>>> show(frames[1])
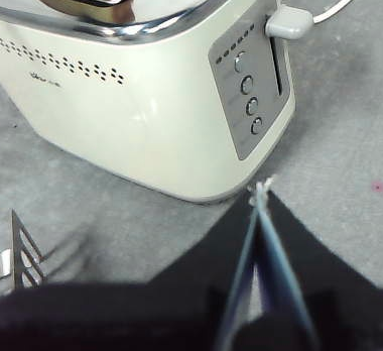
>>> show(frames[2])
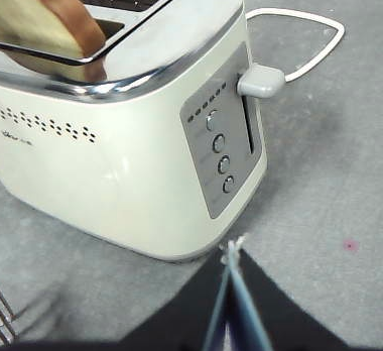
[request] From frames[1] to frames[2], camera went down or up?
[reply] up
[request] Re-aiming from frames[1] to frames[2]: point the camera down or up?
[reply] up
